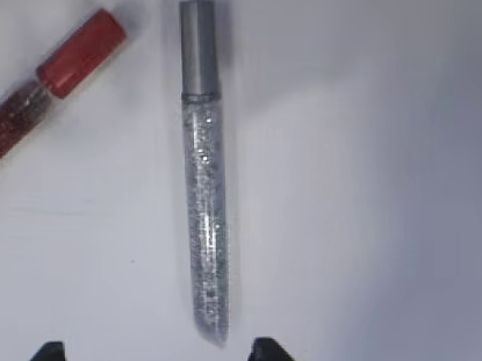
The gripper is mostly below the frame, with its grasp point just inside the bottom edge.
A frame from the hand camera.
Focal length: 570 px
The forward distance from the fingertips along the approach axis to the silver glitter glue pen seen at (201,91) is 0.102 meters.
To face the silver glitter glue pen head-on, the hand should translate 0.019 meters to the right and 0.037 meters up.
